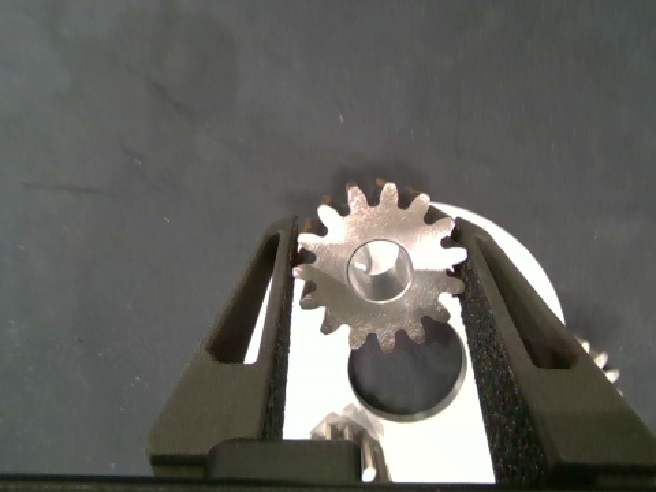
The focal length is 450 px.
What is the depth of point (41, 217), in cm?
18.5
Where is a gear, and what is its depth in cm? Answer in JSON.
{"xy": [386, 234], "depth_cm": 10.6}
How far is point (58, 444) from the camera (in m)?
0.194
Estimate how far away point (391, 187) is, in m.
0.103
